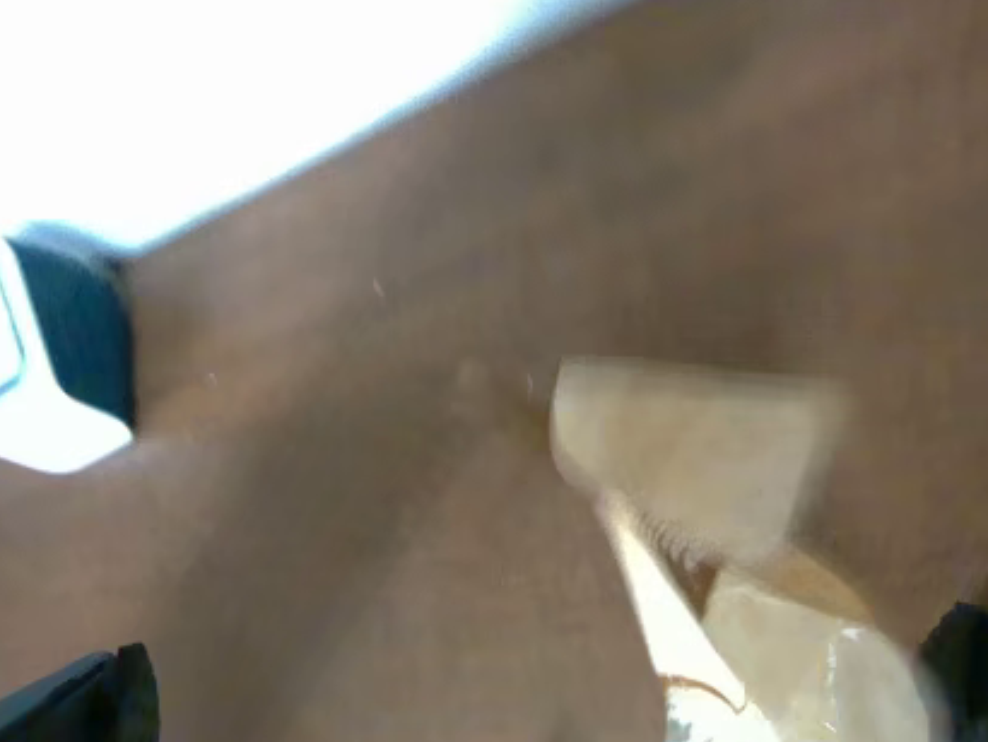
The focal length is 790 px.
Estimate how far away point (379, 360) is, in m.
0.39
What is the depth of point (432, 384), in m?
0.37
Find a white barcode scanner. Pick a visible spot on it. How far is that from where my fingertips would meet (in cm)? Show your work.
Where the fingertips would meet: pixel (519, 706), depth ≈ 9.5 cm
White barcode scanner: pixel (27, 299), depth ≈ 44.1 cm
Forward = object depth - fingertip depth = 44.1 - 9.5 = 34.6 cm
Right of the fingertips ≈ -28.0 cm
Down from the fingertips ≈ -10.3 cm
Straight-line distance = sqrt(forward^2 + right^2 + down^2) = sqrt(34.6^2 + (-28.0)^2 + (-10.3)^2) = 45.7 cm
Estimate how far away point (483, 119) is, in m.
0.39
